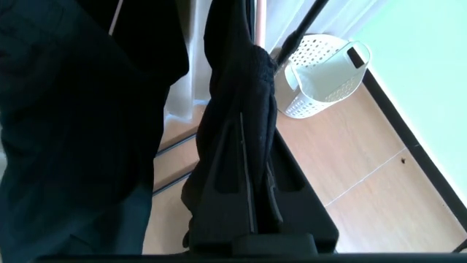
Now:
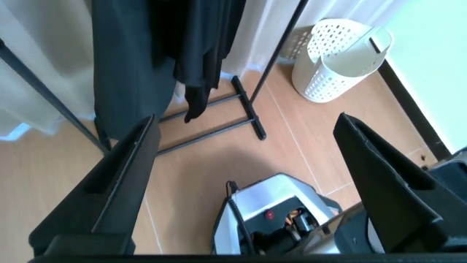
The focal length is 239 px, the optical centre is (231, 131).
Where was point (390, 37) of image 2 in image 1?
[368, 52]
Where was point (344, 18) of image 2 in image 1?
[319, 33]
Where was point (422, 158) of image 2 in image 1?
[402, 161]
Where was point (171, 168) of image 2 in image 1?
[157, 213]
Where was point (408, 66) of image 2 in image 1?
[386, 72]
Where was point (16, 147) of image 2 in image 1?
out of view
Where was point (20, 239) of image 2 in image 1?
out of view
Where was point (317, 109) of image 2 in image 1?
[299, 124]
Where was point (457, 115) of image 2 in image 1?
[434, 122]
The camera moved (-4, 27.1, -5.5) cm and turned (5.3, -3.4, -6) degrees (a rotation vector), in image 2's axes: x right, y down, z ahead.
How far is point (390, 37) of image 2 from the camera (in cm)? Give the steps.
In image 1: (368, 52)
Lens distortion: small
Corrected for the turn = (368, 52) rotated by (-5.3, 3.4, 6) degrees = (391, 89)
Disparity in y = 89 − 37 = 52 px
Pixels from centre = 89 − 131 = -42 px
Depth = (focal length × move down − pixels from centre × move ahead) / disparity = (239 × 27.1 − (-42) × (-5.5)) / 52 = (6476.9 − 231) / 52 = 6245.9 / 52 = 120.1 cm
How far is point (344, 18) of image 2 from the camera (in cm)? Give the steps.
In image 1: (319, 33)
Lens distortion: small
Corrected for the turn = (319, 33) rotated by (-5.3, 3.4, 6) degrees = (341, 66)
Disparity in y = 66 − 18 = 48 px
Pixels from centre = 66 − 131 = -65 px
Depth = (focal length × move down − pixels from centre × move ahead) / disparity = (239 × 27.1 − (-65) × (-5.5)) / 48 = (6476.9 − 357.5) / 48 = 6119.4 / 48 = 127.5 cm
